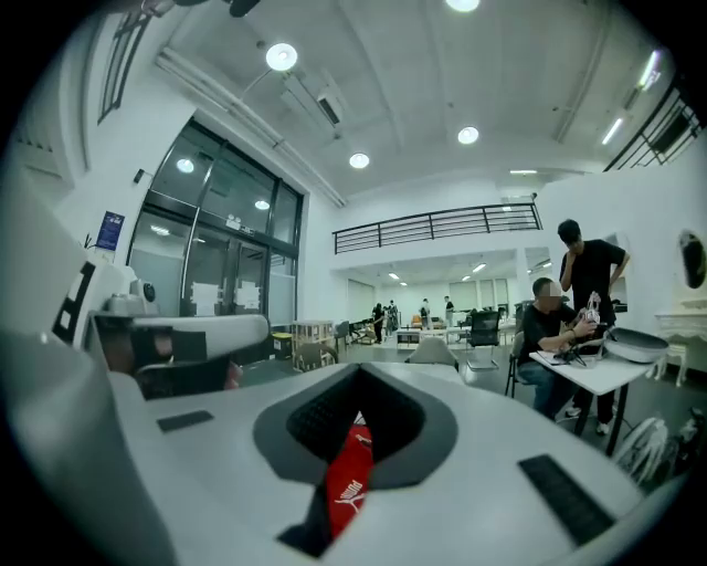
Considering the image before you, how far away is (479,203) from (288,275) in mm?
5521

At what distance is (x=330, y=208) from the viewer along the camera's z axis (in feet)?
17.395

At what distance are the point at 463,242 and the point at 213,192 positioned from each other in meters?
5.638

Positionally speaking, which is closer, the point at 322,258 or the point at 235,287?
the point at 235,287

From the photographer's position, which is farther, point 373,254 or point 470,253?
point 373,254

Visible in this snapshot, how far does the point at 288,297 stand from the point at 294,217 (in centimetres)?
229.2

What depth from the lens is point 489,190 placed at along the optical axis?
3727mm

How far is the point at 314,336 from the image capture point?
8.580ft

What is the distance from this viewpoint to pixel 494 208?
357.5 cm

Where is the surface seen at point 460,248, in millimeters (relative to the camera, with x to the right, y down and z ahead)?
(2524, -862, 3792)

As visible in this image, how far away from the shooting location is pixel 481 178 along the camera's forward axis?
385.1 centimetres

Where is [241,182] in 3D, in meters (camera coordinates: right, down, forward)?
(-2.613, -2.204, 2.926)

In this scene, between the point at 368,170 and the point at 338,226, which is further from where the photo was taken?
the point at 338,226

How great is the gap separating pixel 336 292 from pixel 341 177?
12.163 feet

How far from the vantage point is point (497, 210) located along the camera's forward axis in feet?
11.642

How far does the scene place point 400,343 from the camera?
4.438 metres

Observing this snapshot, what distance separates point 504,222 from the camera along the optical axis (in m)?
3.454
